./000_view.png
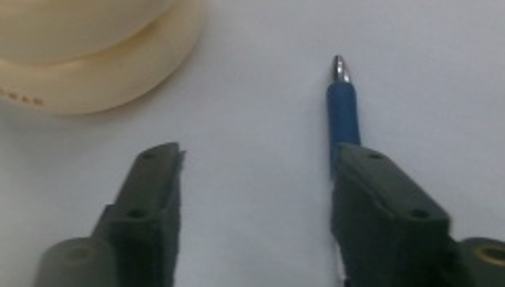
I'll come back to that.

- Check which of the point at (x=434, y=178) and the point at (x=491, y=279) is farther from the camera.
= point at (x=434, y=178)
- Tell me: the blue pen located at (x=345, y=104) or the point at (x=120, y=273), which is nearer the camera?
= point at (x=120, y=273)
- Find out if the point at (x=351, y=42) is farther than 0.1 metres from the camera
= yep
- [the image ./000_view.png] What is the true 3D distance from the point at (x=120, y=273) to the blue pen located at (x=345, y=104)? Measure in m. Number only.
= 0.122
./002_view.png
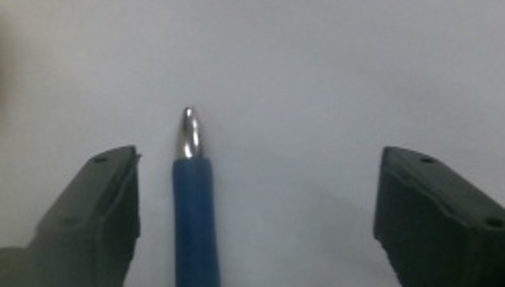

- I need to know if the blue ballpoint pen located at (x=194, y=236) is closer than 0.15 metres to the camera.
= yep
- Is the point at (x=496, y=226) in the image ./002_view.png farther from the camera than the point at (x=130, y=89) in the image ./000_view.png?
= nope
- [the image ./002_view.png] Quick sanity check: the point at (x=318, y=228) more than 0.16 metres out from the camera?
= nope
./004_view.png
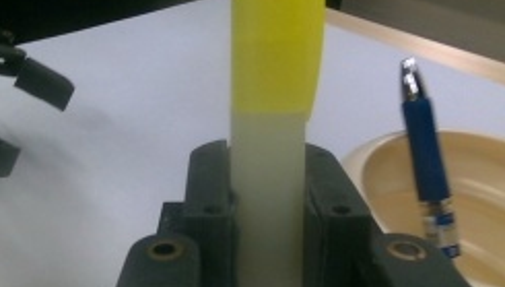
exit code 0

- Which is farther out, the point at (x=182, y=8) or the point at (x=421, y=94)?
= point at (x=182, y=8)
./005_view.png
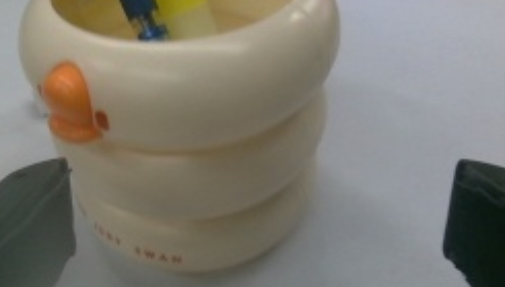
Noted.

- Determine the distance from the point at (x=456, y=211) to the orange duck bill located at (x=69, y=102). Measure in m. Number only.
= 0.092
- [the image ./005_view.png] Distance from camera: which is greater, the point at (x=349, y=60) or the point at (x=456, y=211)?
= point at (x=349, y=60)
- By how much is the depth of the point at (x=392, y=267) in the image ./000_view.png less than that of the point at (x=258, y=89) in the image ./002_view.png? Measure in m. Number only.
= 0.064
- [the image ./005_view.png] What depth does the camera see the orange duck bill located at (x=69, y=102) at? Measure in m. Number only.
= 0.110
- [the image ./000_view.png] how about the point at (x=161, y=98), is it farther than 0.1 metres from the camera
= yep
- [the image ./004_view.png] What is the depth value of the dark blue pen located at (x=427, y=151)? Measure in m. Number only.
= 0.164
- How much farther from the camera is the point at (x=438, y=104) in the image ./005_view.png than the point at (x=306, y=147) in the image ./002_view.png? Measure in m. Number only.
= 0.117
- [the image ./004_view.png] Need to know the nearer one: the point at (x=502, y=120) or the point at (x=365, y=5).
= point at (x=502, y=120)
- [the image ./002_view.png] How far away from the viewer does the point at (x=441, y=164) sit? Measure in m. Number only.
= 0.092
